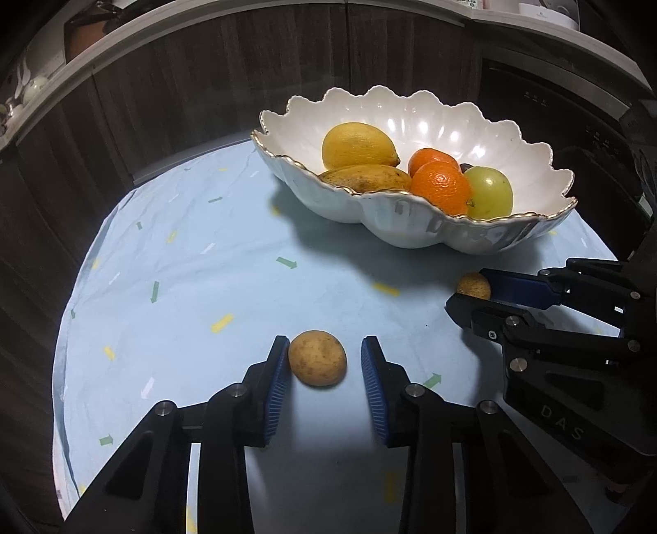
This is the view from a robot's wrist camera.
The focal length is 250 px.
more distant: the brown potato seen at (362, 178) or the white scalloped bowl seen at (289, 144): the white scalloped bowl
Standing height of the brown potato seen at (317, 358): 2.0 cm
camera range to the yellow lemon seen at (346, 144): 16.9 cm
